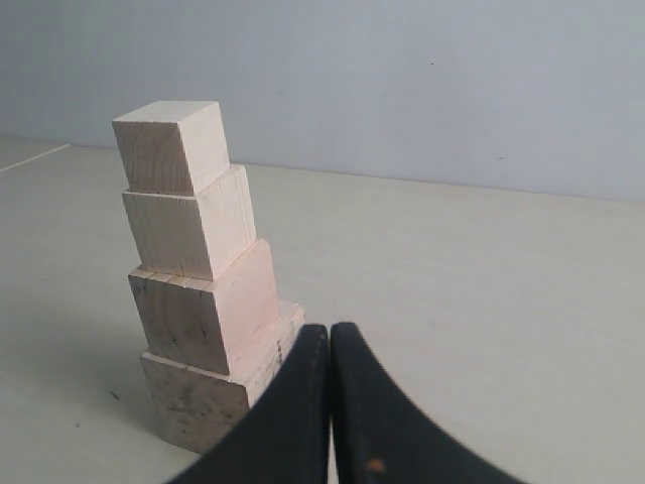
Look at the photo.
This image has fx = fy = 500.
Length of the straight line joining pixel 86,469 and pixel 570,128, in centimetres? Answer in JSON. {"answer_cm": 61}
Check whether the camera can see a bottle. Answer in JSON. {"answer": false}
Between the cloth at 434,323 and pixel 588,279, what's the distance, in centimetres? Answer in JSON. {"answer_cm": null}
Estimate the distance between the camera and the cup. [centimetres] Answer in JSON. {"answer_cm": null}
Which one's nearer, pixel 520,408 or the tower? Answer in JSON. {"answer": "tower"}
